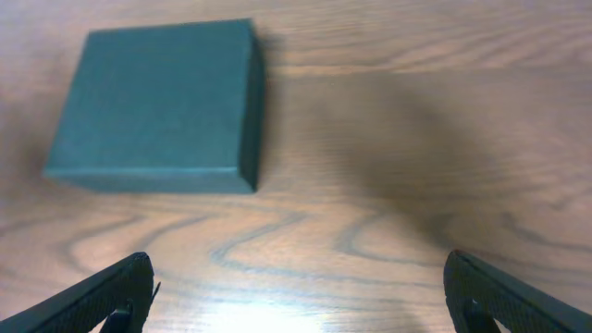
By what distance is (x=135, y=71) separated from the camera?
322mm

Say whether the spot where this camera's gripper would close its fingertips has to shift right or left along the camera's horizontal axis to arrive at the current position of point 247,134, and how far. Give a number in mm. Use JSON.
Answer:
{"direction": "left", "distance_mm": 47}

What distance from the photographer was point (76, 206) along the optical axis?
14.72 inches

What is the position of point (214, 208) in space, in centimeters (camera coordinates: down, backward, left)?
(5.1, -35.2, 9.3)

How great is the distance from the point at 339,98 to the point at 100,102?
27.1cm

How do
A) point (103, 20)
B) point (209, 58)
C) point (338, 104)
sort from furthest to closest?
point (103, 20) > point (338, 104) > point (209, 58)

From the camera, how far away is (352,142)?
35.9 cm

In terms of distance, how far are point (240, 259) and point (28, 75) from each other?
17.47 inches

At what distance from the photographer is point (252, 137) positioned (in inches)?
13.17

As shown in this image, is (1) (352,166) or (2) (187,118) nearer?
(2) (187,118)

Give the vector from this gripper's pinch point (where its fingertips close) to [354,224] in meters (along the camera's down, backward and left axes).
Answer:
(0.030, -0.233, -0.067)

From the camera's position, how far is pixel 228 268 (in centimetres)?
32.8

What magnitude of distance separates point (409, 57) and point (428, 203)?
19.1 cm

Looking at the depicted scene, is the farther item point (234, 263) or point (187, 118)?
point (234, 263)

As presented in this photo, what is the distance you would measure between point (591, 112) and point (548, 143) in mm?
64

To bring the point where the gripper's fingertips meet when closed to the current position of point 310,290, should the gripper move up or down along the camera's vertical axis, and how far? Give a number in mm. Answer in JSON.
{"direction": "down", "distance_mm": 96}

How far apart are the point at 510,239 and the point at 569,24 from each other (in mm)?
293

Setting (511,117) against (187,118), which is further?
(511,117)

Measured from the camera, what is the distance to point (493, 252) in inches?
11.86

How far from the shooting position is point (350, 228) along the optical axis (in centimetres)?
32.7

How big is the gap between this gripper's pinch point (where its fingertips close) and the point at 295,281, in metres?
0.24

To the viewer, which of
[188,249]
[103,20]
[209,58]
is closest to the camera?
[209,58]

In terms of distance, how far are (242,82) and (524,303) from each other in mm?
284

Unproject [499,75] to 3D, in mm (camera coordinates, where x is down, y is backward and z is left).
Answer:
(-110, -365, -253)

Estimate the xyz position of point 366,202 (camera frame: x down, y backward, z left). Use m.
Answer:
(0.041, -0.334, -0.082)

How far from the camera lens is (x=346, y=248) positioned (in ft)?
1.05

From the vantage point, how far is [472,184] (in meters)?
0.33
